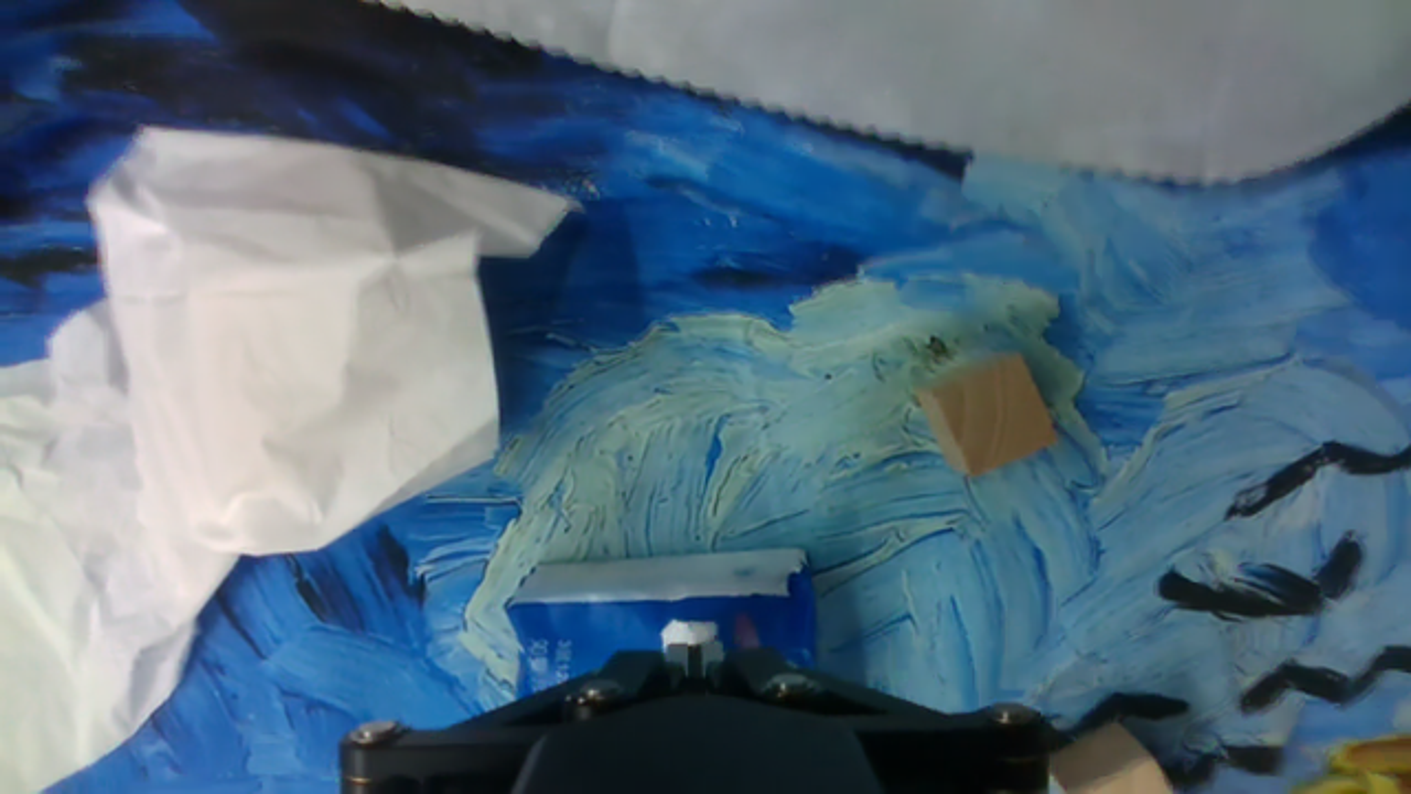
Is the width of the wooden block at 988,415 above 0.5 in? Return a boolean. true
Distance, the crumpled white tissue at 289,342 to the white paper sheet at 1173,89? approximately 10.8 in
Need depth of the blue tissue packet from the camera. approximately 11.4 in
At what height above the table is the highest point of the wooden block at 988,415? approximately 1.1 in
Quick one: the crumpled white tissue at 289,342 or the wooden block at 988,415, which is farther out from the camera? the wooden block
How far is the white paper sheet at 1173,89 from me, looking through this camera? approximately 12.5 in
